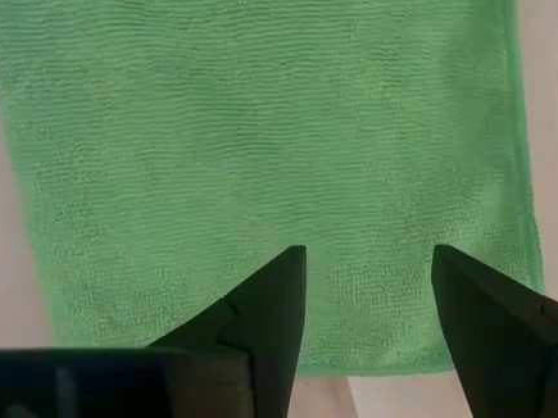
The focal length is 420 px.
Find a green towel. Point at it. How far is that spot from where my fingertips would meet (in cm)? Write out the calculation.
Where the fingertips would meet: at (379, 260), depth: about 10.9 cm
Green towel: at (261, 103), depth: about 16.6 cm
Ahead = object depth - fingertip depth = 16.6 - 10.9 = 5.7 cm
Right of the fingertips: about -4.2 cm
Down from the fingertips: about -5.3 cm
Total distance = sqrt(ahead^2 + right^2 + down^2) = sqrt(5.7^2 + (-4.2)^2 + (-5.3)^2) = 8.8 cm
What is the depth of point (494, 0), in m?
0.172
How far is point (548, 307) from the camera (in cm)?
7.3
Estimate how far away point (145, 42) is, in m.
0.157
